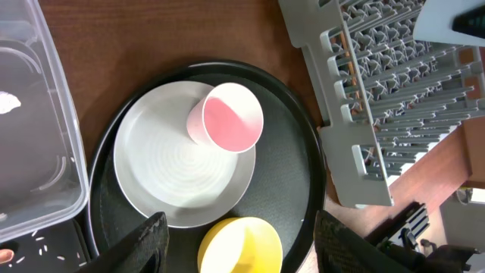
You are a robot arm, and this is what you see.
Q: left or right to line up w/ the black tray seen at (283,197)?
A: right
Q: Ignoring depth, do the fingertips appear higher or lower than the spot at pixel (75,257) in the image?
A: Higher
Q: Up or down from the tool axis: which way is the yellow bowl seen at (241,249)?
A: down
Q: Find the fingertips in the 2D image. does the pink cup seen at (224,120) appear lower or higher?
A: Higher
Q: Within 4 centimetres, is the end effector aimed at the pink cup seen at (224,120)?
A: No
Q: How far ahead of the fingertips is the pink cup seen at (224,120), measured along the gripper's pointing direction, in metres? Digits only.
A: 0.234
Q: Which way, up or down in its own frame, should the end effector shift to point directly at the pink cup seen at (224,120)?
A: down
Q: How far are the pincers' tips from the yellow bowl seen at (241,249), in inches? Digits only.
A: 11.8
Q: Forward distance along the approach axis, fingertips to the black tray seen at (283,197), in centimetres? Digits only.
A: 25.5
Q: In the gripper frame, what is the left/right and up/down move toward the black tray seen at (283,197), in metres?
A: 0.068 right, 0.200 down
